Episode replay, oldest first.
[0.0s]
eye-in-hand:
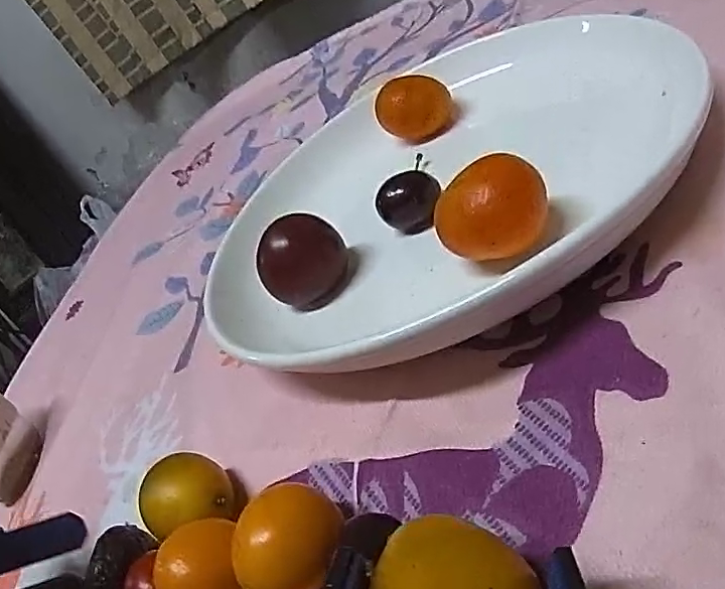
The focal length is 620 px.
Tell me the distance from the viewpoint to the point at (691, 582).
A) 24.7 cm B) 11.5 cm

B) 11.5 cm

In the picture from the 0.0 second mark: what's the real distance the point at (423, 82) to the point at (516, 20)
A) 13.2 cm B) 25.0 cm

A) 13.2 cm

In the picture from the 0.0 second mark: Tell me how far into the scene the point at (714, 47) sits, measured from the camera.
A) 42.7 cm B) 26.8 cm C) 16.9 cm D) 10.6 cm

B) 26.8 cm

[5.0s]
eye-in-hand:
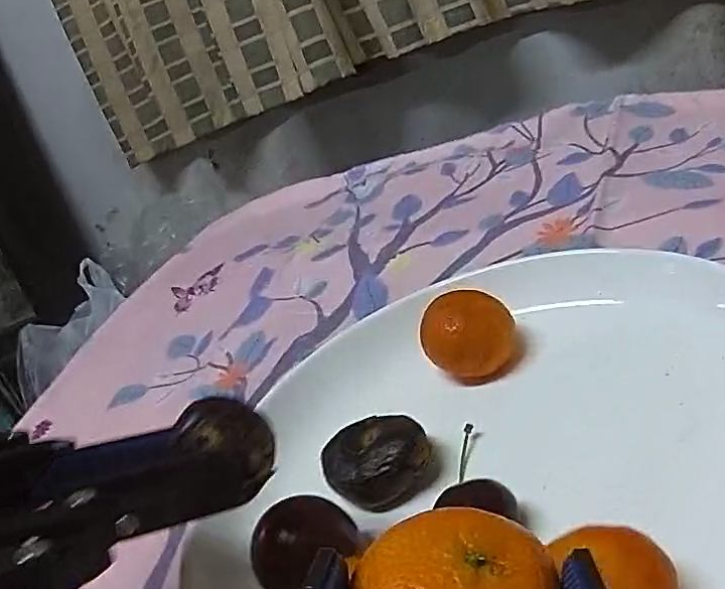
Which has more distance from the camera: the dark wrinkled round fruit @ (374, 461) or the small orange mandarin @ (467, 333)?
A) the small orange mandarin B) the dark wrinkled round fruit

A) the small orange mandarin

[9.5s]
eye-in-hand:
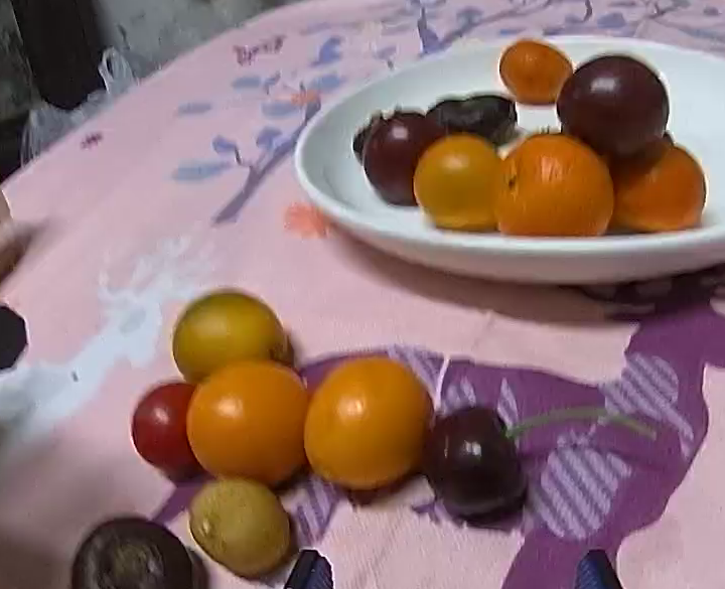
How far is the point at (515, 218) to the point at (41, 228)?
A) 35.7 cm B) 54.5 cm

A) 35.7 cm

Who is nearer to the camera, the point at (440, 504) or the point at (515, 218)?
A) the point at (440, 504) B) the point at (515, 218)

A) the point at (440, 504)

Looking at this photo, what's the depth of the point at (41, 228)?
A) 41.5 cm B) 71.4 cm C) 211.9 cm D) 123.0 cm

A) 41.5 cm

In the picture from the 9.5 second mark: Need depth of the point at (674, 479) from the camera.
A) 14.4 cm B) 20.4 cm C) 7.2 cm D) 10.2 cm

A) 14.4 cm

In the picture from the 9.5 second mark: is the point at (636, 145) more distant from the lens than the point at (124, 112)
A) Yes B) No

B) No

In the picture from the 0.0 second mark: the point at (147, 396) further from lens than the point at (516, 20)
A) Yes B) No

B) No

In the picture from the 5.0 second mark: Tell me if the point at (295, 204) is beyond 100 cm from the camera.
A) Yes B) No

B) No

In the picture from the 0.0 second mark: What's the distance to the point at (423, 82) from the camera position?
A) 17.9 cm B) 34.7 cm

B) 34.7 cm

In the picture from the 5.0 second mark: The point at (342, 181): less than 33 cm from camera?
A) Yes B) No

B) No

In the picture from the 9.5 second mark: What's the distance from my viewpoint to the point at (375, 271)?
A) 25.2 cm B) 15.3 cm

A) 25.2 cm

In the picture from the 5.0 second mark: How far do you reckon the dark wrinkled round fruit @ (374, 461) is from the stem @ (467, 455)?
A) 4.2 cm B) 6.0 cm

A) 4.2 cm

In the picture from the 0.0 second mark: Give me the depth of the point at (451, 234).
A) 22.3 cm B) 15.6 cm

A) 22.3 cm

